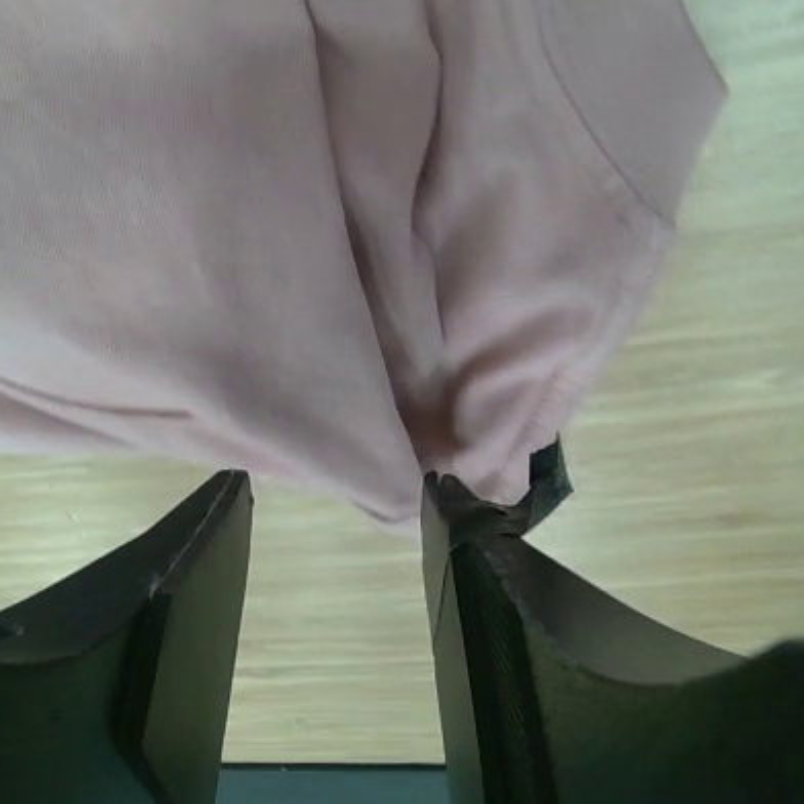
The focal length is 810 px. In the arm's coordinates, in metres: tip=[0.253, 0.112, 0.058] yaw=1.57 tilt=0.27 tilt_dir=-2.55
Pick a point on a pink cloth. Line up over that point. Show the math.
Pink cloth: pixel (292, 189)
Spot straight below the gripper: (350, 419)
Error right in the picture ≈ -0.012 m
Error up in the picture ≈ 0.045 m
Picture right, in the arm's axes = (cos(yaw), sin(yaw)) = (cos(1.57), sin(1.57)) = (0.001, 1.000)
Picture up, in the arm's axes = (-sin(yaw), cos(yaw)) = (-1.000, 0.001)
Move = error right · picture right + error up · picture up = -0.012 · (0.001, 1.000) + 0.045 · (-1.000, 0.001) = (-0.045, -0.012) m
Goal = tip + move = (0.253, 0.112) + (-0.045, -0.012) = (0.208, 0.100) m
Length of the move = √((-0.045)² + (-0.012)²) = 0.047 m
Already lined up (within 0.02 m)? 0.047 ≥ 0.02, so no
